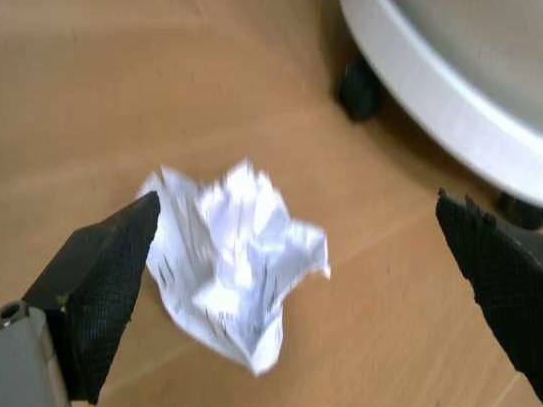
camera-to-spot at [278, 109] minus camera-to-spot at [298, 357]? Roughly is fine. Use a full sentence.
The depth of the spot at [278, 109] exceeds that of the spot at [298, 357] by 114 millimeters.
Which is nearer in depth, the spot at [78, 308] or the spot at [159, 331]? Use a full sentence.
Of the spot at [78, 308] and the spot at [159, 331], nearest the camera position is the spot at [78, 308].
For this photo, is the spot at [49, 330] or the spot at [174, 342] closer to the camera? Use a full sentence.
Checking the spot at [49, 330] against the spot at [174, 342], the one with less depth is the spot at [49, 330].
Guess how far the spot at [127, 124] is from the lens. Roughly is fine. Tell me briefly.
The spot at [127, 124] is at a depth of 288 millimeters.
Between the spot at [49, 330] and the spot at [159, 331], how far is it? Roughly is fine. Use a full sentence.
Measured point to point, the spot at [159, 331] and the spot at [49, 330] are 162 millimeters apart.
